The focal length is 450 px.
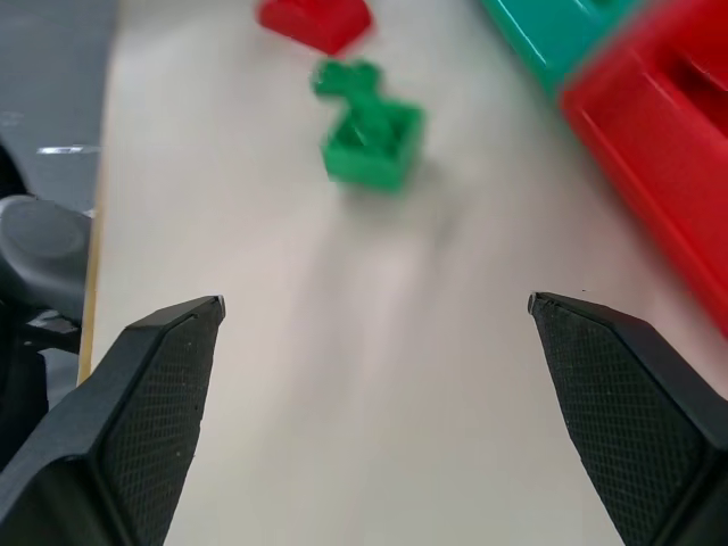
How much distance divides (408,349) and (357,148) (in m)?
0.078

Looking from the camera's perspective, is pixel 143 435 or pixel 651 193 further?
pixel 651 193

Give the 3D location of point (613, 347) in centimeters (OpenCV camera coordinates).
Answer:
(4.1, 1.2, 7.2)

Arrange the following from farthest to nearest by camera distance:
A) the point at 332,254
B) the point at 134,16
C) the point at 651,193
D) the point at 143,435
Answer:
1. the point at 134,16
2. the point at 332,254
3. the point at 651,193
4. the point at 143,435

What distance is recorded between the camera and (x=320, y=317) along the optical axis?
0.160 m

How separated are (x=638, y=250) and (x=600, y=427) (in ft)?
0.327

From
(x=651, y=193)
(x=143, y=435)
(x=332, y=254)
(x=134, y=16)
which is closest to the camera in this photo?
(x=143, y=435)

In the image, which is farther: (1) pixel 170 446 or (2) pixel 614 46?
(2) pixel 614 46

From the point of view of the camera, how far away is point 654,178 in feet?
0.431

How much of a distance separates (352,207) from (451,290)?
0.054m

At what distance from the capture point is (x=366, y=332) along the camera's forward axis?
0.508 ft

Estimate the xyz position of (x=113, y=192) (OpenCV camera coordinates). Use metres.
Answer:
(-0.115, -0.037, 0.210)

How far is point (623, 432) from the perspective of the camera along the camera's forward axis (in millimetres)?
69

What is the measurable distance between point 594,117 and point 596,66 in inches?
0.66

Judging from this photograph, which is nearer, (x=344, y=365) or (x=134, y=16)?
(x=344, y=365)

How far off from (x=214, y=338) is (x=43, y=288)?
0.342 meters

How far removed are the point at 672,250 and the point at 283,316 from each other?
0.125 m

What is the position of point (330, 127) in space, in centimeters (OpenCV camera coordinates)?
(-1.3, -6.6, 20.8)

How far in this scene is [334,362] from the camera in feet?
0.495

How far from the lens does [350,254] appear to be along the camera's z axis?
0.565ft

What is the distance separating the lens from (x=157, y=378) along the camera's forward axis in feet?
0.223

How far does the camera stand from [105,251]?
192 mm

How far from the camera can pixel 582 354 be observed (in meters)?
0.081
